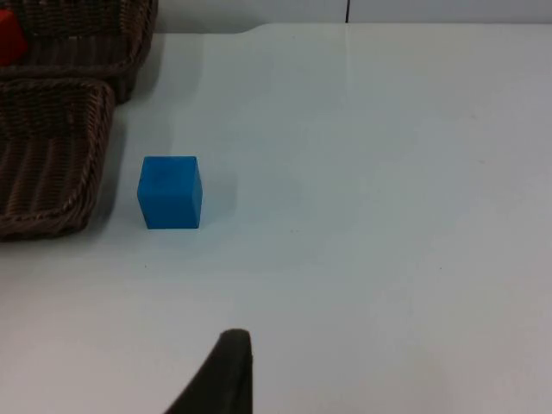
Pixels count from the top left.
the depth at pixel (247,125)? ~60 cm
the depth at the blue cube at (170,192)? ~46 cm
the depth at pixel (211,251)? ~48 cm
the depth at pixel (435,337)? ~43 cm
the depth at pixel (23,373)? ~41 cm
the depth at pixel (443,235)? ~49 cm
